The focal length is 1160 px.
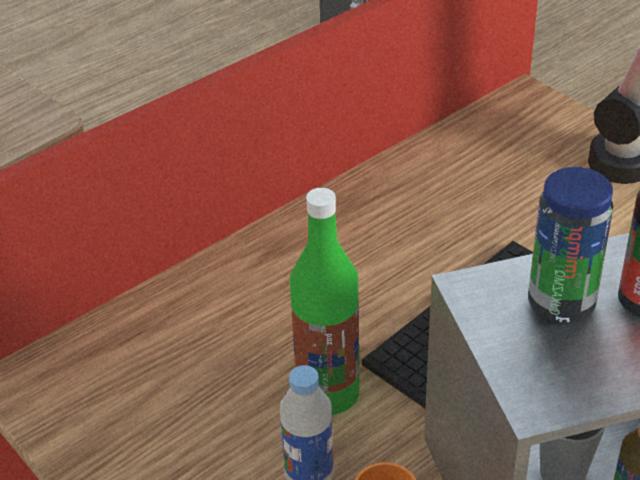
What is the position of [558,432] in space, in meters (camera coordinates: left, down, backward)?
(-0.210, 0.169, -1.017)

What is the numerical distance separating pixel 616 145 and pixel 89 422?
32.83 inches

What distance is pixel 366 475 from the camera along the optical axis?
3.963ft

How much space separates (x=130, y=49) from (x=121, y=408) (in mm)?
2190

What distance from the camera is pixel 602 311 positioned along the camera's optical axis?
1122 millimetres

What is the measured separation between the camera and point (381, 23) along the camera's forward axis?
1.606 metres

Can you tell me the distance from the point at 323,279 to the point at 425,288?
319 mm

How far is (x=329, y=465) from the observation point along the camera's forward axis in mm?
1275

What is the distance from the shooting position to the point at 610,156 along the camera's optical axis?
5.481 feet

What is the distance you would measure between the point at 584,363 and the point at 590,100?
2186 mm

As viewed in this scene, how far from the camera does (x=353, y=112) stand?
1.663 metres

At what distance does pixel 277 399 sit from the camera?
1388 mm

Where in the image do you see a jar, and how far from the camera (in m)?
(570, 243), 1.040 m

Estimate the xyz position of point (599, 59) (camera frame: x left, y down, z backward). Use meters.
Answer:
(-0.796, -0.514, -3.296)

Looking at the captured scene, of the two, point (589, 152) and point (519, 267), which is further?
point (589, 152)

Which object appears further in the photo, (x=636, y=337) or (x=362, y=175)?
(x=362, y=175)

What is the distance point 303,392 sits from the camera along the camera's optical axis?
1.195 m

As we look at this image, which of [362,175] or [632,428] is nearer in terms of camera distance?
[632,428]
